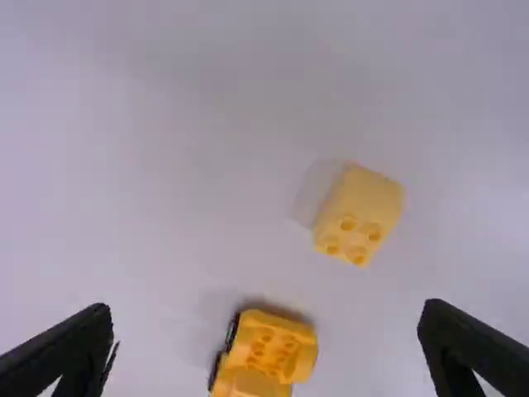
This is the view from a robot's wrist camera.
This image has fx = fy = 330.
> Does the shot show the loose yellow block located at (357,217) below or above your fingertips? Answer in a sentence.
In the shot, the loose yellow block located at (357,217) is above the fingertips.
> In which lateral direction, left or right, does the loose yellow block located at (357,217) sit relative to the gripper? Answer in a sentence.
The loose yellow block located at (357,217) is positioned to the gripper's right.
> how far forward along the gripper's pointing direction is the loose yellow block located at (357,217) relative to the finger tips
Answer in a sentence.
The fingertips would come level with the loose yellow block located at (357,217) after a forward move of 77 millimeters.
